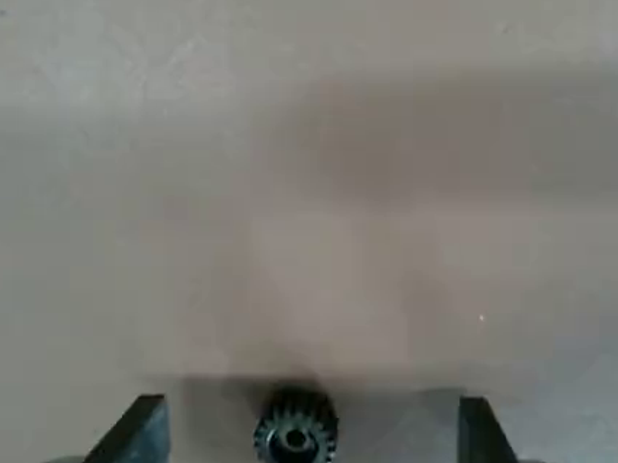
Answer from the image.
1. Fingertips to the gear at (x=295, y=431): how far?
That's about 8 mm.
